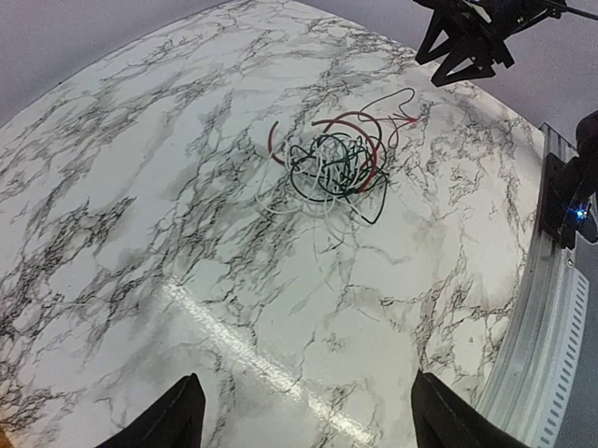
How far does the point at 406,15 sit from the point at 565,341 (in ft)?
2.06

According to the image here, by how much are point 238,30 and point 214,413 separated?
1.880ft

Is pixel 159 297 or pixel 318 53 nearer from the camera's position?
pixel 159 297

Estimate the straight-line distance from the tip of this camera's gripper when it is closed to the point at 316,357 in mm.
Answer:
152

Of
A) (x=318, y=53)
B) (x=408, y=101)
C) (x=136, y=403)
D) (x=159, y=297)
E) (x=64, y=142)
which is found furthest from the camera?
(x=318, y=53)

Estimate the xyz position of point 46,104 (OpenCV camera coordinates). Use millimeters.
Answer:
(-401, -195, 348)

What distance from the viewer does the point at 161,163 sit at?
1.023 feet

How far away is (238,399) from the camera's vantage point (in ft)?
0.70

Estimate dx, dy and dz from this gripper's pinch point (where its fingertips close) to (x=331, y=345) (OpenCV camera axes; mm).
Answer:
(20, 40, 150)

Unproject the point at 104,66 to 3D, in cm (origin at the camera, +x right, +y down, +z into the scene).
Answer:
(-33.1, -27.0, 40.0)

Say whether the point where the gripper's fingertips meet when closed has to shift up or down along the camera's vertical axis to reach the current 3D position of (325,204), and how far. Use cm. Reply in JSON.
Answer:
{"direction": "up", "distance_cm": 7.8}

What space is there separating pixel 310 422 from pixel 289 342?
67mm

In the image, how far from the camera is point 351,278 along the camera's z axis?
27.5cm

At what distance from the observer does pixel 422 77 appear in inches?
18.52

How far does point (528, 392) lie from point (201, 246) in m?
0.35

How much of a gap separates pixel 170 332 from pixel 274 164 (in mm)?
196

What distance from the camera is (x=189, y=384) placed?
0.279 feet

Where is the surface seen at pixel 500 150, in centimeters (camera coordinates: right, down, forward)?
(29.5, -12.0, 40.4)

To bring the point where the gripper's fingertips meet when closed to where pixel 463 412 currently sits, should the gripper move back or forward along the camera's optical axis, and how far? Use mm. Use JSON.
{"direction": "back", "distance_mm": 29}

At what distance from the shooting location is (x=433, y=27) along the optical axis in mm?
307

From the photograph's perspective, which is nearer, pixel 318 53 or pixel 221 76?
pixel 221 76

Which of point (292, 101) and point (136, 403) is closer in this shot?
point (136, 403)

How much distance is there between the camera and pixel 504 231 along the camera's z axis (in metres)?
0.33

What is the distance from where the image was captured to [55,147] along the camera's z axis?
12.11 inches

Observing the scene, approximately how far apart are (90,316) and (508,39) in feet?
2.44

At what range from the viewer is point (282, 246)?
0.28m

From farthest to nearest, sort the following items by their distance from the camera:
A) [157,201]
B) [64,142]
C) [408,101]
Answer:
1. [408,101]
2. [64,142]
3. [157,201]
